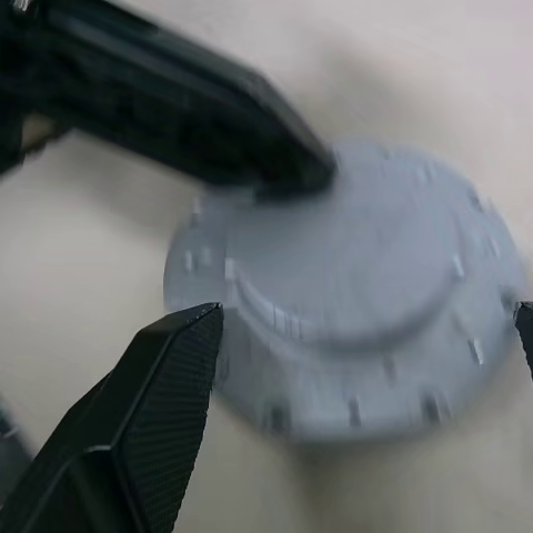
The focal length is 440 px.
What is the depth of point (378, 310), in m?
0.105
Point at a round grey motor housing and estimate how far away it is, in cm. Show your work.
Location: (369, 293)
Endpoints: (311, 197), (399, 433)
Size in the image = √((399 − 311)² + (433 − 197)²) = 252 px
True size ≈ 6.7 cm
Distance from the camera = focal length × true size ÷ size in the image = 440 × 6.7 ÷ 252 = 11.7 cm
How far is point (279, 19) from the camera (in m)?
0.218
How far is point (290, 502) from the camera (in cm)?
11.2
